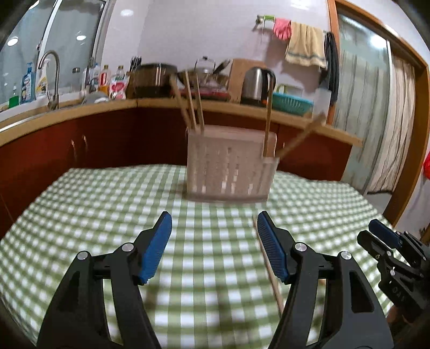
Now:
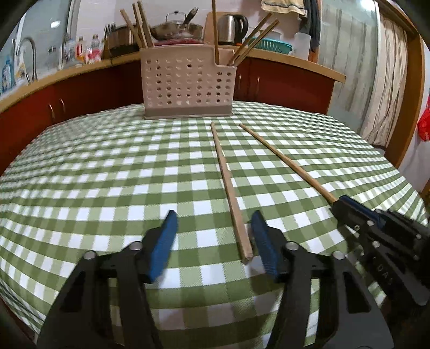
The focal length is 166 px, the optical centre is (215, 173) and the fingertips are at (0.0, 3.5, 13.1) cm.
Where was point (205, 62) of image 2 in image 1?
[253, 155]
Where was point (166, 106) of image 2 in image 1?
[210, 192]
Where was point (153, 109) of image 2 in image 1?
[197, 194]
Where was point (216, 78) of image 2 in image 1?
[260, 170]
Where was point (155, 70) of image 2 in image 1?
[203, 156]
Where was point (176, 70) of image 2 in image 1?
[224, 160]
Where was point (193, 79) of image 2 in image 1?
[240, 170]
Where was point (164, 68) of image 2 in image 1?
[212, 156]
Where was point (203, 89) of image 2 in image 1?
[246, 181]
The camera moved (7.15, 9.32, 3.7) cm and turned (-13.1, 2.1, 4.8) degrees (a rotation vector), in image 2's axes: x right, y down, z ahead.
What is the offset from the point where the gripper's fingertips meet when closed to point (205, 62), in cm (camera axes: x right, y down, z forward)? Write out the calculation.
In image 1: (253, 155)
Lens distortion: too large to triangulate
Depth by eye ≈ 24.8 cm
Right of the camera ≈ -1.8 cm
Down from the camera ≈ -20.0 cm
Offset = (right, down, depth) - fingertips = (-1.8, -20.0, 24.8) - (0.0, 3.5, 13.1) = (-1.8, -23.5, 11.7) cm
Between the fingers? no
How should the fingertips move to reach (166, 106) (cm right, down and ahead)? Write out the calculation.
In image 1: (210, 192)
Lens distortion: too large to triangulate
Depth by eye ≈ 29.0 cm
Right of the camera ≈ -9.4 cm
Down from the camera ≈ -12.9 cm
Offset = (right, down, depth) - fingertips = (-9.4, -12.9, 29.0) - (0.0, 3.5, 13.1) = (-9.4, -16.4, 15.9) cm
Between the fingers? no
